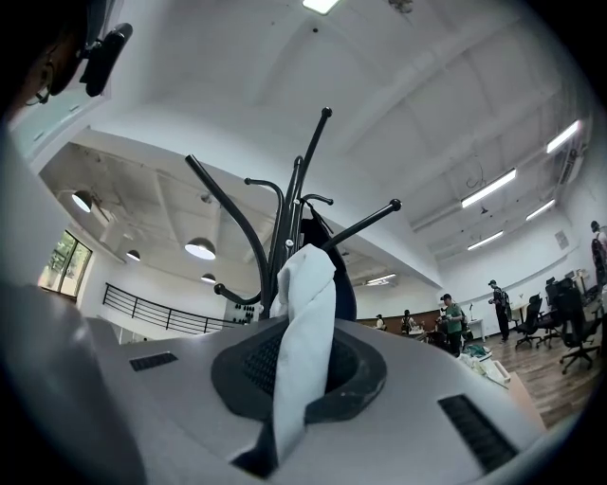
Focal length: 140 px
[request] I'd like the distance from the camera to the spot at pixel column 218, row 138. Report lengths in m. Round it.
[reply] The depth is 0.92 m.
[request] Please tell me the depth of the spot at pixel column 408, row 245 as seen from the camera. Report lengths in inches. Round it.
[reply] It's about 94 in away.
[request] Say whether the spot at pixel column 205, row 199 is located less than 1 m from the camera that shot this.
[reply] No.
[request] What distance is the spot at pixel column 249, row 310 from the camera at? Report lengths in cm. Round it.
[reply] It's about 612 cm away.
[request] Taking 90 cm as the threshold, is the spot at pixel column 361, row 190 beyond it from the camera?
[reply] Yes.
